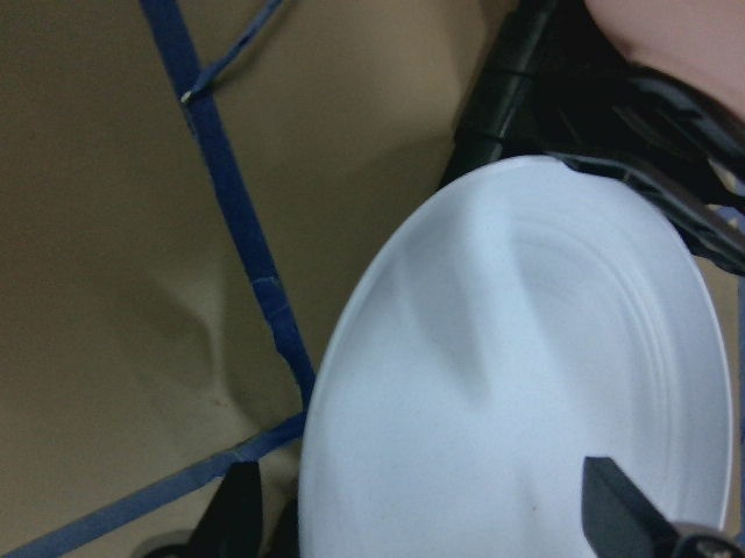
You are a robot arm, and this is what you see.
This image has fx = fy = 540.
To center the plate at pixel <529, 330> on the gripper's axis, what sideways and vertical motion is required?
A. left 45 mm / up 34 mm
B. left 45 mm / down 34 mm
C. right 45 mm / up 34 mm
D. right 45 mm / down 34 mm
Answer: C
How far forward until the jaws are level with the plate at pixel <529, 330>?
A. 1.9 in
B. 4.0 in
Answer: A
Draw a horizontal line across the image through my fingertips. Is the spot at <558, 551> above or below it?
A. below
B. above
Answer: A
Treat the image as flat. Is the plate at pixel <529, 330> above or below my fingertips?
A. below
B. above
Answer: B
